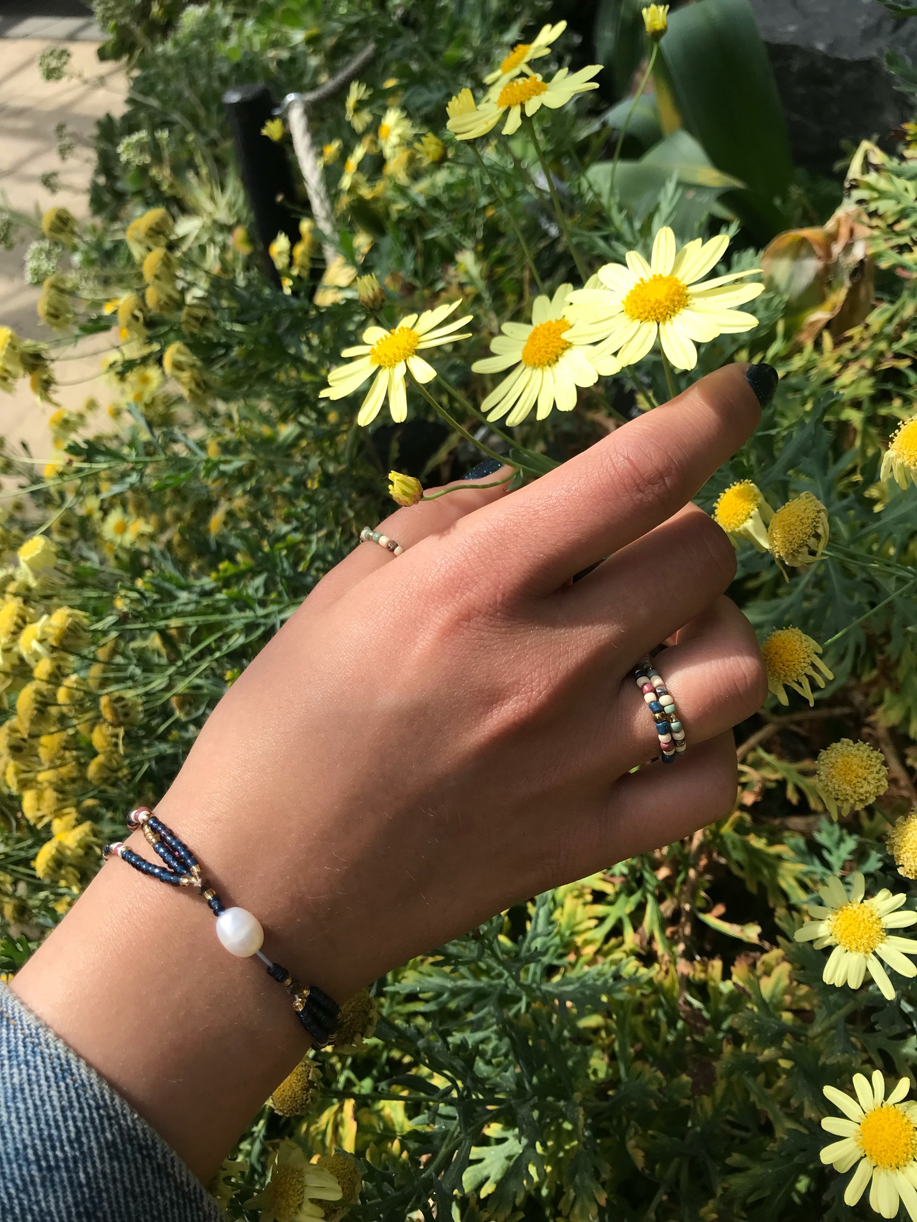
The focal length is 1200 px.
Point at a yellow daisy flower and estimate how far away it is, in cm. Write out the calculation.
Pixel: (664, 301)
Edges: (576, 320), (762, 284)
Size in pixels = √((762 − 576)² + (320 − 284)²) = 189 px
Actual size ≈ 4.0 cm
Distance from the camera = focal length × actual size ÷ size in pixels = 1200 × 4.0 ÷ 189 = 25.4 cm
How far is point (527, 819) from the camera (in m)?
0.26
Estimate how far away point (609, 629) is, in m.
0.25
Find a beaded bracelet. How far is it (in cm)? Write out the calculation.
Pixel: (226, 919)
Edges: (128, 817), (334, 1032)
Size in pixels = √((334 − 128)² + (1032 − 817)²) = 298 px
Actual size ≈ 6.2 cm
Distance from the camera = focal length × actual size ÷ size in pixels = 1200 × 6.2 ÷ 298 = 25.0 cm
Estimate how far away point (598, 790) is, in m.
0.26
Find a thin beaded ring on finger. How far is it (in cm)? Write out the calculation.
Pixel: (662, 710)
Edges: (643, 659), (677, 754)
Size in pixels = √((677 − 643)² + (754 − 659)²) = 101 px
Actual size ≈ 2.1 cm
Distance from the camera = focal length × actual size ÷ size in pixels = 1200 × 2.1 ÷ 101 = 25.0 cm
